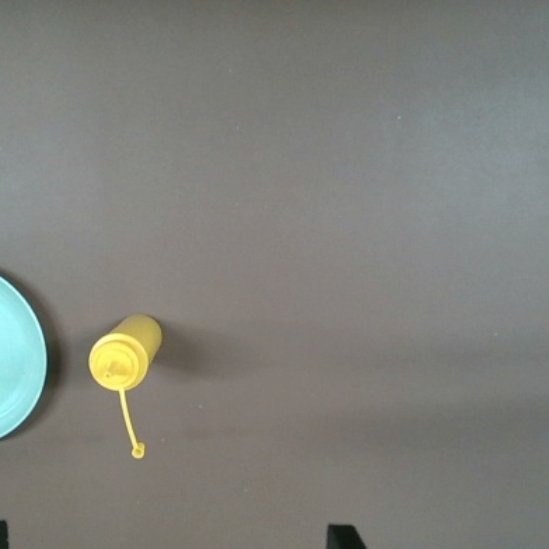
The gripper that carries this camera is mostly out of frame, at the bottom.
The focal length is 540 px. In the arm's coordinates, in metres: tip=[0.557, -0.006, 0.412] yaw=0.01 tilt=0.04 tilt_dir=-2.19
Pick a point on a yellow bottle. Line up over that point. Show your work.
Yellow bottle: at (122, 356)
Spot straight below the gripper: (203, 336)
Offset right in the picture: about -0.060 m
Offset up in the picture: about 0.007 m, ignoring height (the point only appears below the landing spot because of the viewpoint)
Picture right, in the arm's axes = (cos(yaw), sin(yaw)) = (cos(0.01), sin(0.01)) = (1.000, 0.010)
Picture up, in the arm's axes = (-sin(yaw), cos(yaw)) = (-0.010, 1.000)
Move = offset right * picture right + offset up * picture up = -0.060 * (1.000, 0.010) + 0.007 * (-0.010, 1.000) = (-0.060, 0.006) m
Goal = tip + move = (0.557, -0.006) + (-0.060, 0.006) = (0.497, 0.000) m
Distance to move = sqrt((-0.060)^2 + 0.006^2) = 0.060 m
Lined up before the move (within 0.02 m)? 0.060 >= 0.02, so no
